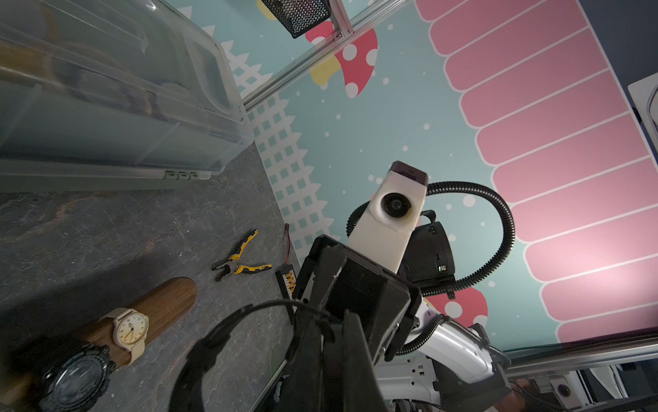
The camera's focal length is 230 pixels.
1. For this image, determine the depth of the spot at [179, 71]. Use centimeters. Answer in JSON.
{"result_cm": 29.9}
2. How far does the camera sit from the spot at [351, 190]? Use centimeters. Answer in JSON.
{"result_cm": 75.4}
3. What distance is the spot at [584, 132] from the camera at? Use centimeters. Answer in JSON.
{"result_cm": 55.2}
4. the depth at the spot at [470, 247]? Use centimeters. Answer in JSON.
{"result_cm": 64.7}
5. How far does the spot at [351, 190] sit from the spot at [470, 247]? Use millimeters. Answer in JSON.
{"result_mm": 374}
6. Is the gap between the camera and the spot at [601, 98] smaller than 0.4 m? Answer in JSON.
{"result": false}
